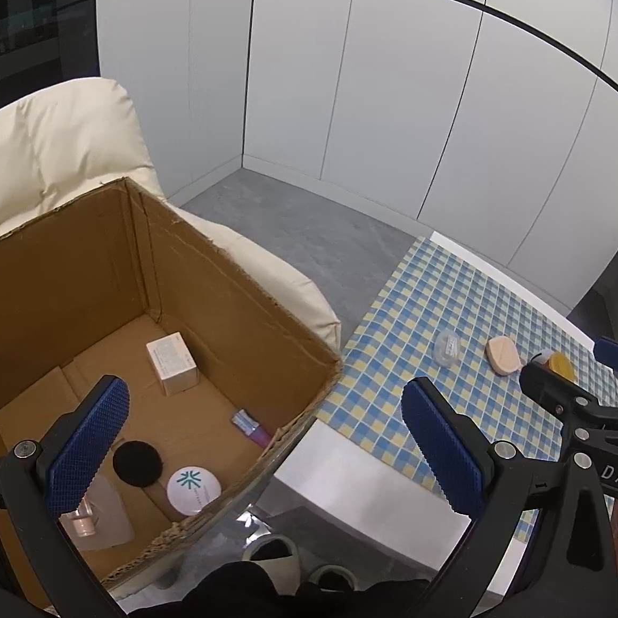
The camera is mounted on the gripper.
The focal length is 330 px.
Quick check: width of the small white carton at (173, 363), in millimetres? 45 mm
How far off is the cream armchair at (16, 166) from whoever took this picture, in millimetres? 351 mm
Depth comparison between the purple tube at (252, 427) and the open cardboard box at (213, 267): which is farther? The purple tube
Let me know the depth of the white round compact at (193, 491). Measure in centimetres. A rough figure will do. 28 cm
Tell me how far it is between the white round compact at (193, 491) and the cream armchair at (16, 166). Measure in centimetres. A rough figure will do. 48 cm
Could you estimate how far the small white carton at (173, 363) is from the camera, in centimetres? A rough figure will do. 35 cm
